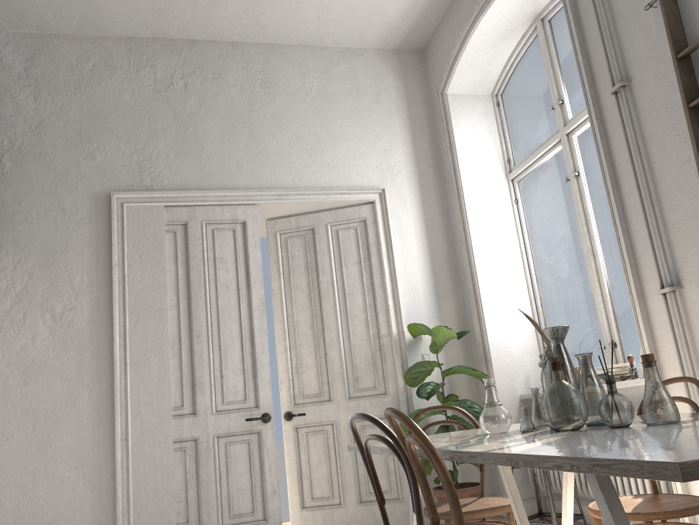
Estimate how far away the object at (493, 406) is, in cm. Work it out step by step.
Edges: (493, 377), (493, 434)
Real size ≈ 22.9 cm
Apparent size = 434 − 377 = 57 px
Focal length ≈ 610 px
Distance = focal length × real size / apparent size = 610 × 22.9 / 57 = 245.1 cm
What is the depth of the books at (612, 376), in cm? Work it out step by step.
Edges: (598, 377), (630, 377)
Real size ≈ 21.5 cm
Apparent size = 630 − 598 = 32 px
Distance = focal length × real size / apparent size = 610 × 21.5 / 32 = 409.8 cm
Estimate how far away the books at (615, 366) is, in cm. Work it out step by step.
Edges: (596, 369), (635, 364)
Real size ≈ 27.1 cm
Apparent size = √((635 − 596)² + (369 − 364)²) = 39 px
Distance = focal length × real size / apparent size = 610 × 27.1 / 39 = 423.9 cm
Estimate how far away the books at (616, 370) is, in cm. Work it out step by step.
Edges: (596, 371), (630, 368)
Real size ≈ 23.2 cm
Apparent size = √((630 − 596)² + (371 − 368)²) = 34 px
Distance = focal length × real size / apparent size = 610 × 23.2 / 34 = 416.2 cm
